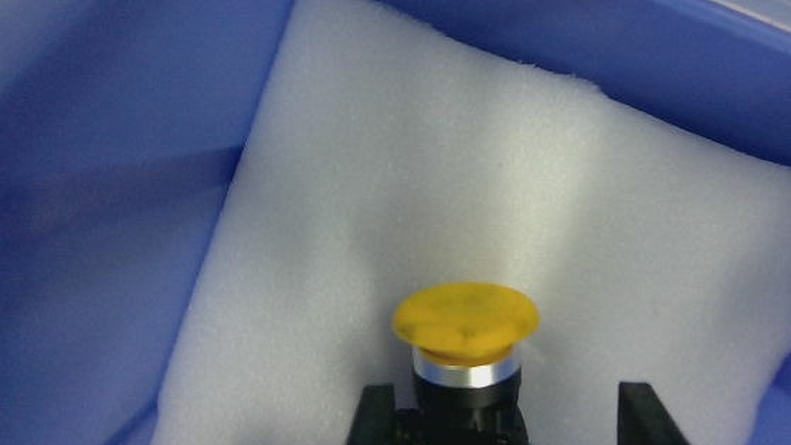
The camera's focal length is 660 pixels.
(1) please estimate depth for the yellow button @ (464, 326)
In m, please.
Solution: About 0.172 meters from the camera.
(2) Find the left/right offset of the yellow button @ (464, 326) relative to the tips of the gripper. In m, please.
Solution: Maybe 0.010 meters left.
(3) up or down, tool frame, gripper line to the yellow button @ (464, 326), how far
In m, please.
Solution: Approximately 0.018 meters up.
